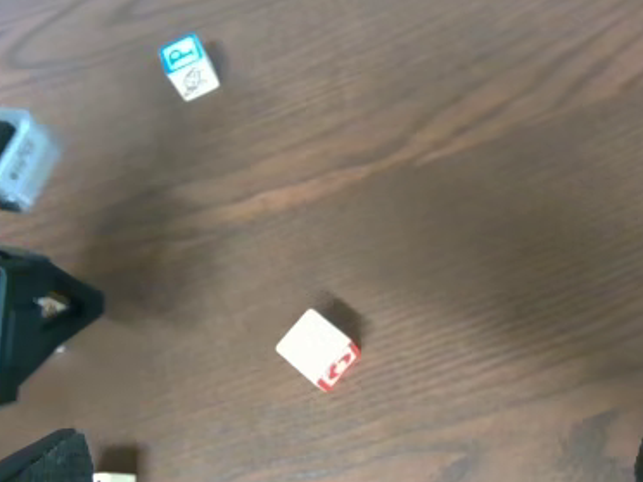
how far do I still have to push forward to be even with the red-and-white block at pixel (x=317, y=348)
Tell me briefly. Around 18.3 cm forward.
How far is the red-and-white block at pixel (x=317, y=348) laterally from where the fingertips are? Tell me briefly. 2.2 cm to the left, more or less.
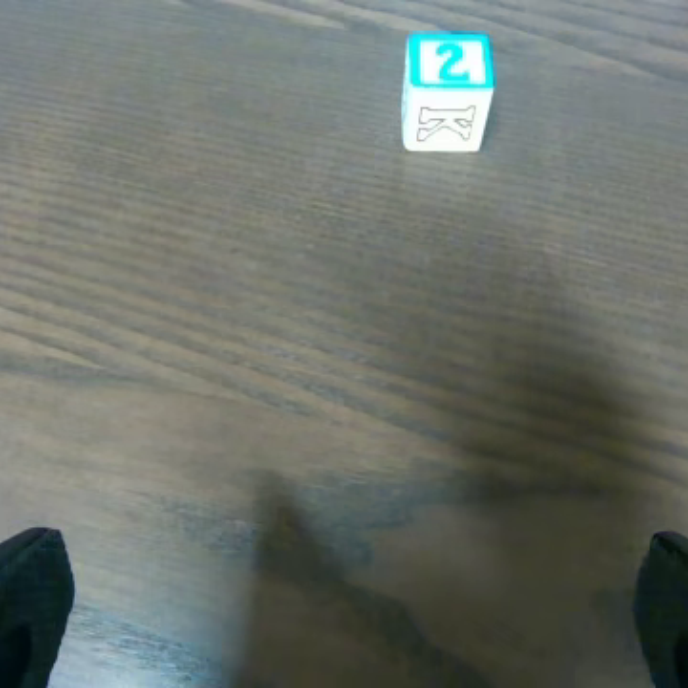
how far do I still have to push forward to be even with the pale cube at pixel (x=448, y=60)
Tell me briefly. Around 16.9 cm forward.
How far is the pale cube at pixel (x=448, y=60) laterally from where the fingertips are? Tell me briefly. 3.5 cm to the right, more or less.
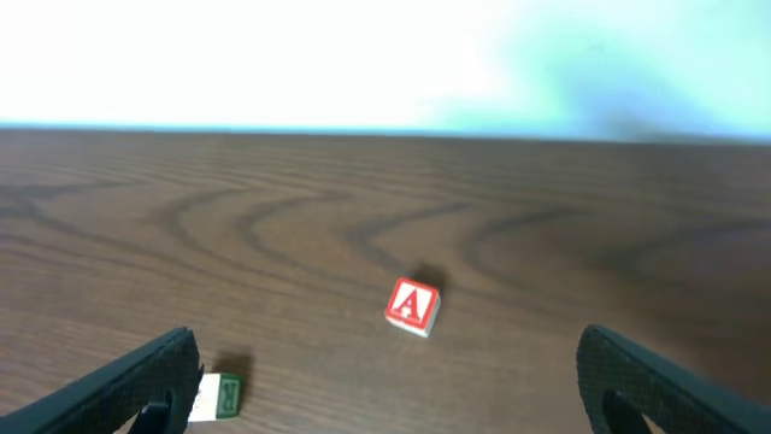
how far do I still have to push forward to be even with the red-and-white block
Tell me briefly. Around 14.7 cm forward.
How far is the red-and-white block laterally from where the fingertips are? Tell me briefly. 2.1 cm to the right, more or less.
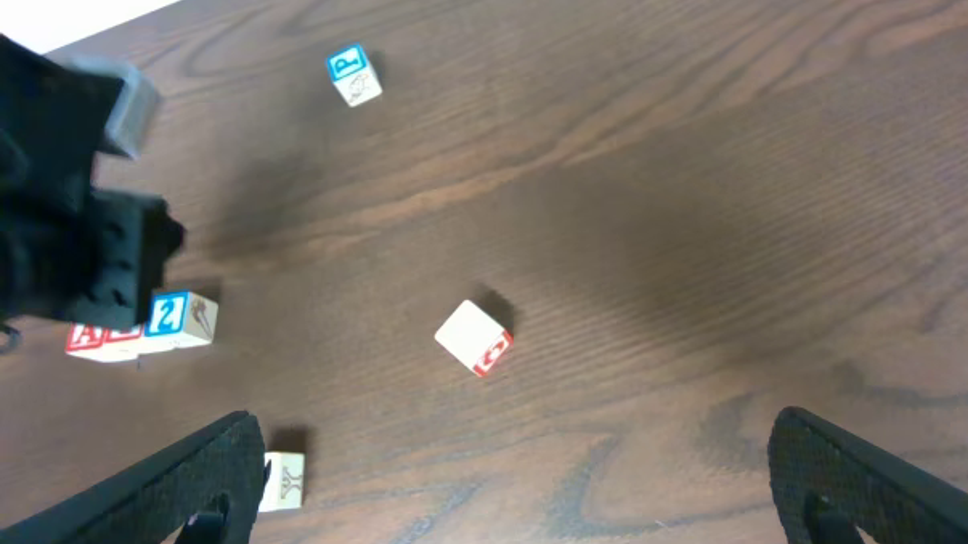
how far do I still have to push forward to be even with the red-and-white block at pixel (x=472, y=336)
Tell me briefly. Around 18.3 cm forward.
How far is the red-and-white block at pixel (x=472, y=336) laterally from where the fingertips are? Tell me briefly. 2.2 cm to the left, more or less.
